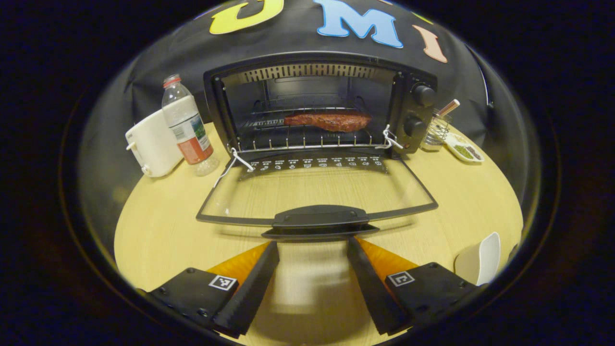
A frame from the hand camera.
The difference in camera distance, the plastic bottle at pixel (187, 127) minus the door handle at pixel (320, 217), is 50 millimeters.
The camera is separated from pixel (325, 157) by 268 millimeters.
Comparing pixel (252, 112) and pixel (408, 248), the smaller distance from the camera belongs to pixel (408, 248).
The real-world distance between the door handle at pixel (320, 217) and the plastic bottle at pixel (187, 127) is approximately 264 millimeters.
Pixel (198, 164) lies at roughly 246 millimeters from the camera.
